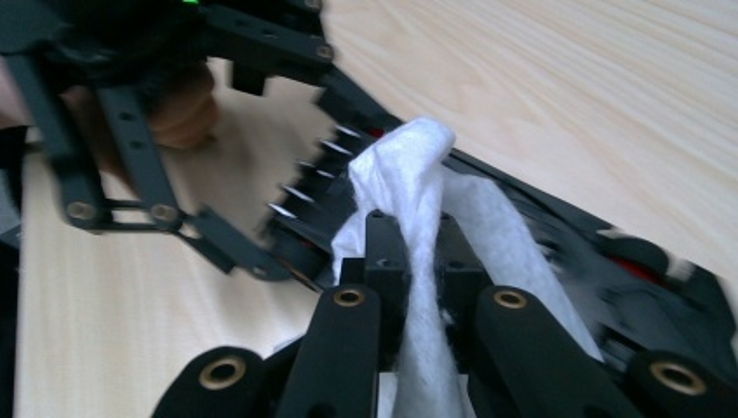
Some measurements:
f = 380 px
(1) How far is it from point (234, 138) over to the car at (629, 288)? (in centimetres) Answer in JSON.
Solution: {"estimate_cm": 20.1}
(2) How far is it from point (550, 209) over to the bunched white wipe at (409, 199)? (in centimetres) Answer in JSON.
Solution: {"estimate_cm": 4.2}
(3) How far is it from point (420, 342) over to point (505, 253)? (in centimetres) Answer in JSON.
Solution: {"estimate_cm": 3.6}
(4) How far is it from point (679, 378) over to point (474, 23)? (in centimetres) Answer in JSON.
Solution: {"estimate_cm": 23.5}
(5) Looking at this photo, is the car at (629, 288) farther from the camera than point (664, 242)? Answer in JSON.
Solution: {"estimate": false}
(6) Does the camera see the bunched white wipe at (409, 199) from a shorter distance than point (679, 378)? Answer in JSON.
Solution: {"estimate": false}
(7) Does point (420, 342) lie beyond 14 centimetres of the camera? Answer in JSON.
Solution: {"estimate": false}
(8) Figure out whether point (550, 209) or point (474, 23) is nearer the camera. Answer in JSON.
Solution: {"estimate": "point (550, 209)"}
